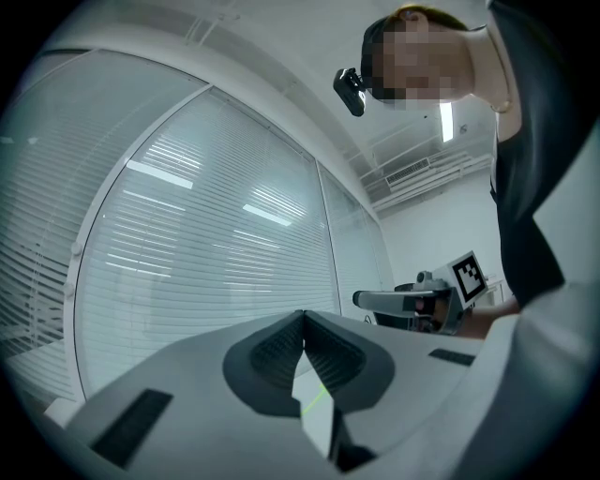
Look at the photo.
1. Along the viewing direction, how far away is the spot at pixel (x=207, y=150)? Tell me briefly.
In this image, the depth of the spot at pixel (x=207, y=150) is roughly 0.484 meters.
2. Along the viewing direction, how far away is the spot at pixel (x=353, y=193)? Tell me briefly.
In this image, the depth of the spot at pixel (x=353, y=193) is roughly 1.972 meters.
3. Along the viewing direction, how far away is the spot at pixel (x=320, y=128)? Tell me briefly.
In this image, the depth of the spot at pixel (x=320, y=128) is roughly 1.992 meters.
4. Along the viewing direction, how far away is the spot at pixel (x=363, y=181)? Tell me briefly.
In this image, the depth of the spot at pixel (x=363, y=181) is roughly 3.033 meters.
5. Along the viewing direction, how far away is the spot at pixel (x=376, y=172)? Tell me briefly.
In this image, the depth of the spot at pixel (x=376, y=172) is roughly 2.764 meters.
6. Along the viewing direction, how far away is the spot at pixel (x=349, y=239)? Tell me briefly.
In this image, the depth of the spot at pixel (x=349, y=239) is roughly 1.243 meters.
